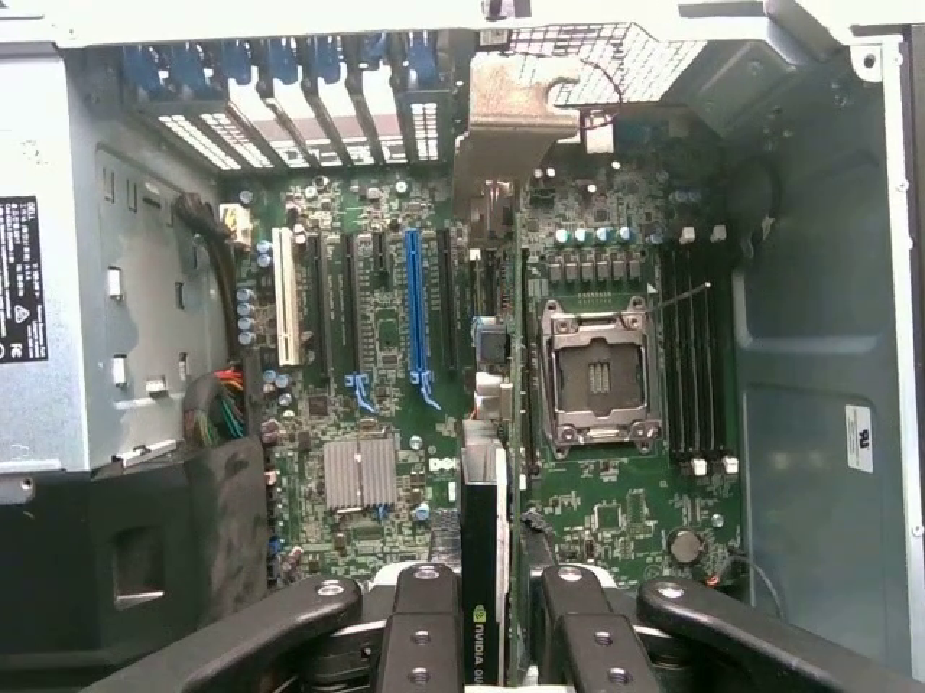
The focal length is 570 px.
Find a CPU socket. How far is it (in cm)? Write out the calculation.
Location: (599, 364)
Edge pixels: (595, 313), (604, 442)
Span in pixels = sqrt((604 - 595)^2 + (442 - 313)^2) = 129 px
Real span: about 8.3 cm
Distance = focal length * real span / span in pixels = 570 * 8.3 / 129 = 36.7 cm
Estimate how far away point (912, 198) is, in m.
0.23
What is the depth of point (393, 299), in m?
0.37
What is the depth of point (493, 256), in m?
0.36
